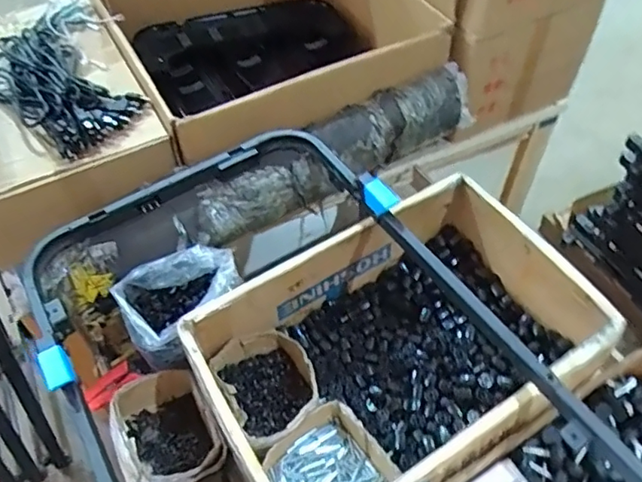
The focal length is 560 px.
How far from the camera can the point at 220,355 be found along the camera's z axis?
842mm

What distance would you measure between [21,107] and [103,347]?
0.438 m

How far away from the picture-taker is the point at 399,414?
0.829m

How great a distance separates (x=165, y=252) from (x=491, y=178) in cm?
92.5

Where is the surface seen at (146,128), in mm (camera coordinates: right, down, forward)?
(-288, -186, 923)

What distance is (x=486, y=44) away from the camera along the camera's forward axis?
1.058 metres

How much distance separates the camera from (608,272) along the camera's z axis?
66.17 inches

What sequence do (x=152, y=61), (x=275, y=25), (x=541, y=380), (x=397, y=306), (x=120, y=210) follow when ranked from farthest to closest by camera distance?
(x=275, y=25)
(x=152, y=61)
(x=397, y=306)
(x=120, y=210)
(x=541, y=380)

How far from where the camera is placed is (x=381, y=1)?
1281 mm

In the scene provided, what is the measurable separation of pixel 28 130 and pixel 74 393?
0.491 meters

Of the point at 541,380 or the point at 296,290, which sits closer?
the point at 541,380

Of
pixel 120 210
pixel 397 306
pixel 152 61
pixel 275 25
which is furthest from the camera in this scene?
pixel 275 25

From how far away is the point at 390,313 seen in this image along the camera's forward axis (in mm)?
939

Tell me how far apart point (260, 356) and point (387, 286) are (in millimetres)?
245

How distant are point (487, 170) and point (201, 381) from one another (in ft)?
3.221

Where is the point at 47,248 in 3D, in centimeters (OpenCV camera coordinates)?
(-41.0, 1.2, 83.7)

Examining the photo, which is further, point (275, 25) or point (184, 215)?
point (275, 25)

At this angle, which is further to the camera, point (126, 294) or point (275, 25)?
point (275, 25)

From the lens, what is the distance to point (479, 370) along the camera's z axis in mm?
850

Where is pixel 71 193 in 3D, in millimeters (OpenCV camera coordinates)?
(-395, -76, 888)

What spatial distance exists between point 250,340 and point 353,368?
0.559 feet

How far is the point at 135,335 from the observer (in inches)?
31.95

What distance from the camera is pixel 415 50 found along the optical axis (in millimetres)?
1041
